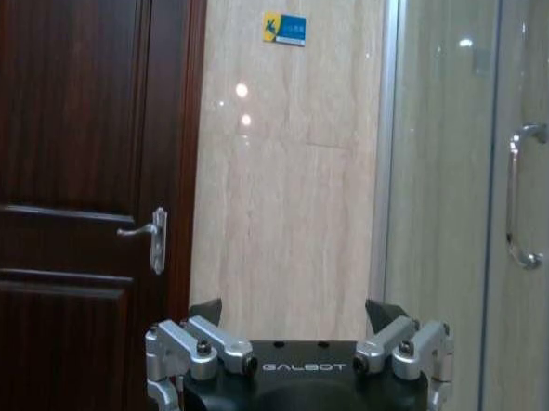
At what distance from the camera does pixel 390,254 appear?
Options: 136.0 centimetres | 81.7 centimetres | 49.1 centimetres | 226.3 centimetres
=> 81.7 centimetres
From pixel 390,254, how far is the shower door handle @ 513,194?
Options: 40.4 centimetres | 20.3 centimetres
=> 40.4 centimetres
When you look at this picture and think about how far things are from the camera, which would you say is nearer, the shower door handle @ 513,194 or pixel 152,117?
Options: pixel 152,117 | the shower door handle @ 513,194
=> the shower door handle @ 513,194
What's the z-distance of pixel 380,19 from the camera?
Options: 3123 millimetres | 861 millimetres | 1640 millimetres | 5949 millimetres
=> 861 millimetres
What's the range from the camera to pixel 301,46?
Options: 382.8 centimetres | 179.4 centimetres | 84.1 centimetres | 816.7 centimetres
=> 84.1 centimetres
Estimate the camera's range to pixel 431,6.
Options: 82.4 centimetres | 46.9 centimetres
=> 82.4 centimetres
